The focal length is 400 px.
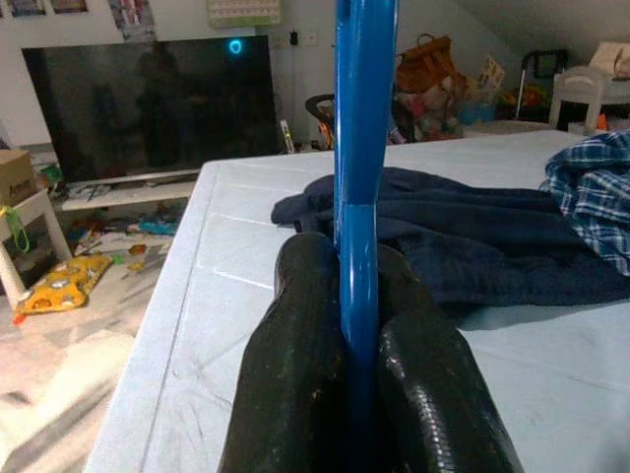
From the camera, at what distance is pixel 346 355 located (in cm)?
6.4

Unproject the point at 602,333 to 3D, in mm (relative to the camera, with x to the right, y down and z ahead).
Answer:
(190, 65, 268)

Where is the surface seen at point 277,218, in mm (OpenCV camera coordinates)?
(-49, -21, 462)

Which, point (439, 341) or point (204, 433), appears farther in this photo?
point (204, 433)

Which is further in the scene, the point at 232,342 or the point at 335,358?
the point at 232,342

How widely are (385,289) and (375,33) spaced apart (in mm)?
43

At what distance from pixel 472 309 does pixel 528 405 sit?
8.4cm

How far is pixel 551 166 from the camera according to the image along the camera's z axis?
35.0 cm

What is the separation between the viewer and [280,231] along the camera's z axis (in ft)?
1.501

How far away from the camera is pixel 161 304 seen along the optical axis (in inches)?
12.96

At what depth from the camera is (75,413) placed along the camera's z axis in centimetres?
117.0

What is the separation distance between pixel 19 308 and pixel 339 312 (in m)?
2.007

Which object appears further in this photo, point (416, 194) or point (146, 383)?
point (416, 194)

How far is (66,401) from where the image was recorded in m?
1.216

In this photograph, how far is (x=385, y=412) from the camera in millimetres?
63

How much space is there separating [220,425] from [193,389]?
0.114 ft

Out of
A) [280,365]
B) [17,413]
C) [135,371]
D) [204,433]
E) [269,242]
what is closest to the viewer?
[280,365]

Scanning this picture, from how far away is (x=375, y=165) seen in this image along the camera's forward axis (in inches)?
2.66

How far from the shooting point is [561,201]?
0.340 m

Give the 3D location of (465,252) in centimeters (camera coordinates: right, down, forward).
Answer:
(10.8, 1.2, 29.6)

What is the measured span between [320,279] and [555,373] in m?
0.229

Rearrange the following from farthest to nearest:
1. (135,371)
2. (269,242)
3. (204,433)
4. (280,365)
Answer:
1. (269,242)
2. (135,371)
3. (204,433)
4. (280,365)
